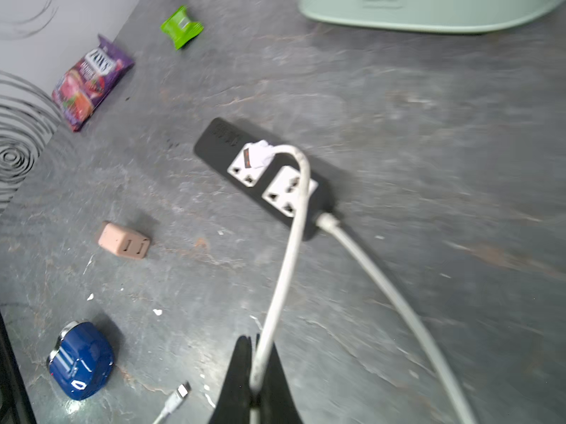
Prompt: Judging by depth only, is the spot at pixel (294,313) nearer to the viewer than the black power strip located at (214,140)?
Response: Yes

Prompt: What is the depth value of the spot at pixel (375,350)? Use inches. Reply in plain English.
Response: Looking through the camera, the spot at pixel (375,350) is about 7.1 in away.

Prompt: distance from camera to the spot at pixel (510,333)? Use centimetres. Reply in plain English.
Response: The spot at pixel (510,333) sits 16.4 cm from the camera.

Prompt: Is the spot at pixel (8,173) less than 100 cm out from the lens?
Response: Yes

